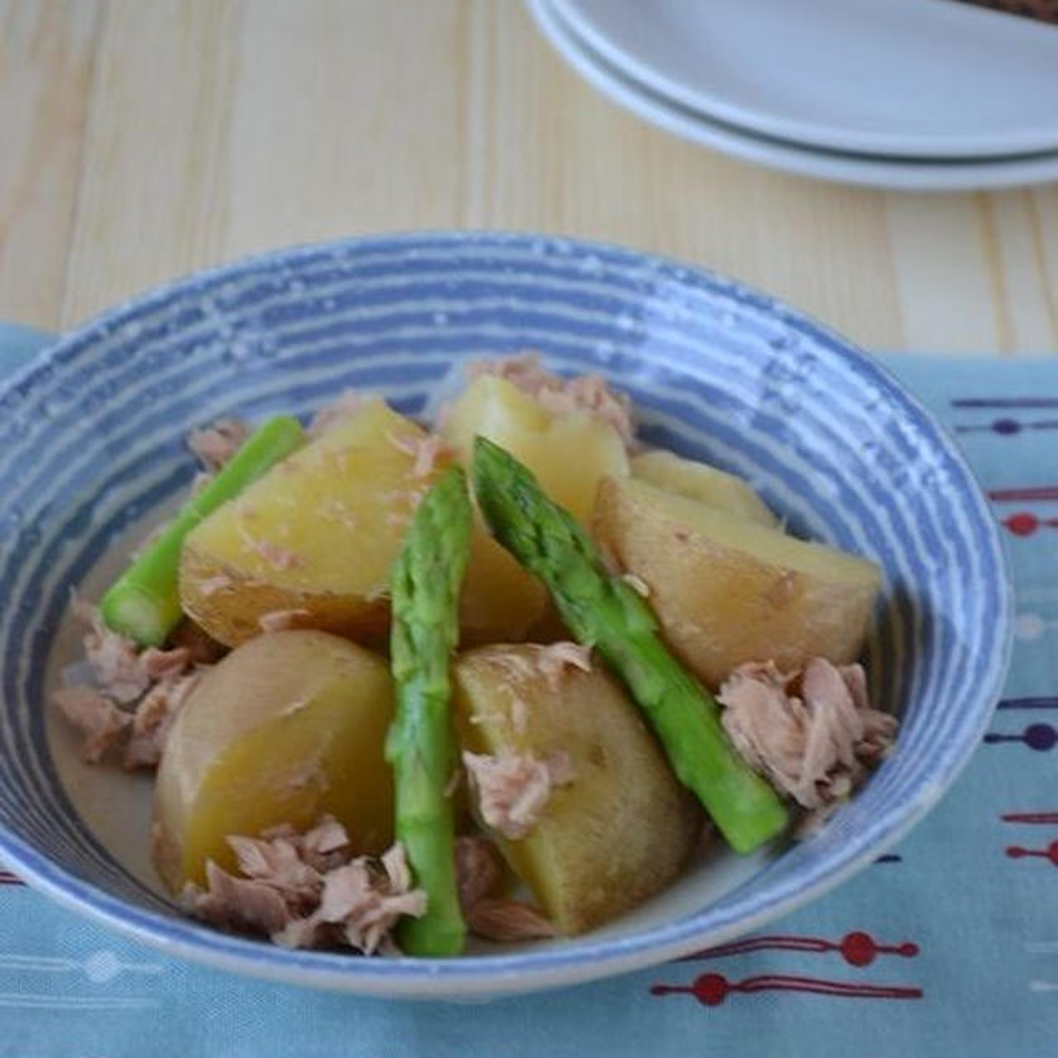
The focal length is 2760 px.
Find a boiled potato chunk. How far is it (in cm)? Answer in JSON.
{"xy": [733, 581], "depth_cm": 50.1}
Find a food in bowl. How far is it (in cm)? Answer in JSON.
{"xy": [500, 728], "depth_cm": 48.0}
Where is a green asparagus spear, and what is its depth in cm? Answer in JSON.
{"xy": [428, 705], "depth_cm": 48.3}
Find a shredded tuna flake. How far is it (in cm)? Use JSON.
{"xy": [309, 890], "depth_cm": 47.9}
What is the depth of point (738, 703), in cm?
49.5
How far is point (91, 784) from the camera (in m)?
0.521
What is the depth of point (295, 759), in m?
0.486
